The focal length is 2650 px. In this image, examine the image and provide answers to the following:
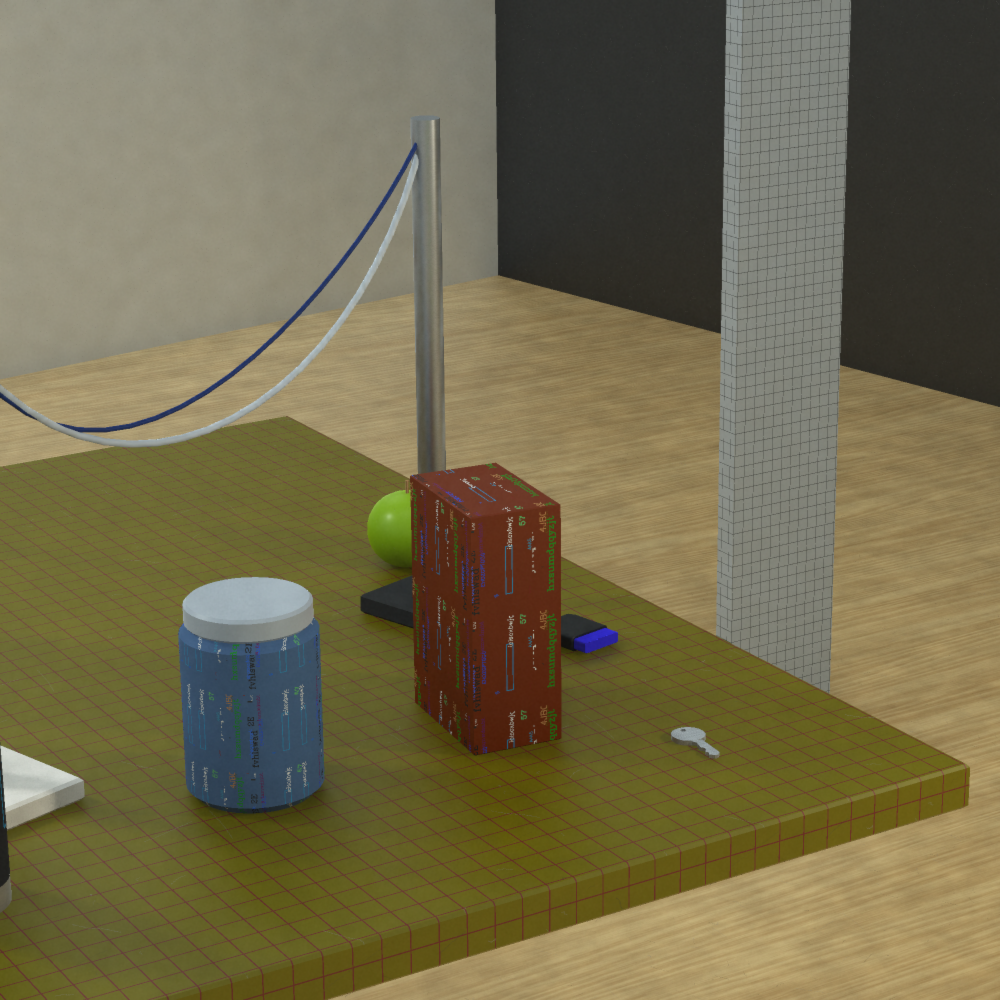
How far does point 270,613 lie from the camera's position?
1565 millimetres

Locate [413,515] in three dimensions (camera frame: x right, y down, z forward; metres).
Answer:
(-0.056, 0.010, 1.709)

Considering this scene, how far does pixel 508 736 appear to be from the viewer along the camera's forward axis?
1678mm

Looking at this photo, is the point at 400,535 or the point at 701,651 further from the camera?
the point at 400,535

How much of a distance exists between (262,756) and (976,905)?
1492 millimetres

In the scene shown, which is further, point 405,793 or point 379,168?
point 379,168

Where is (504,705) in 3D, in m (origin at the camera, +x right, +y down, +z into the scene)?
(0.003, 0.130, 1.670)

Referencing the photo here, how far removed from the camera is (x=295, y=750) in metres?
1.59

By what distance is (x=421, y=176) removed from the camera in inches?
71.06

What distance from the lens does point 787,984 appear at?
2721mm

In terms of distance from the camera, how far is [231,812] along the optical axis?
159.6 cm

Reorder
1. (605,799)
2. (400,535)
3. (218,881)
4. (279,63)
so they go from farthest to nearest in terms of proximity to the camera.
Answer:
(279,63) → (400,535) → (605,799) → (218,881)

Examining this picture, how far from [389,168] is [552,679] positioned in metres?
3.85

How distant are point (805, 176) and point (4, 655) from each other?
1.61 meters

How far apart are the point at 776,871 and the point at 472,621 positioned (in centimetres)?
140.6

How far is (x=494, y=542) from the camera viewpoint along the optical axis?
64.31 inches

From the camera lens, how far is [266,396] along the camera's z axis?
5.704 ft
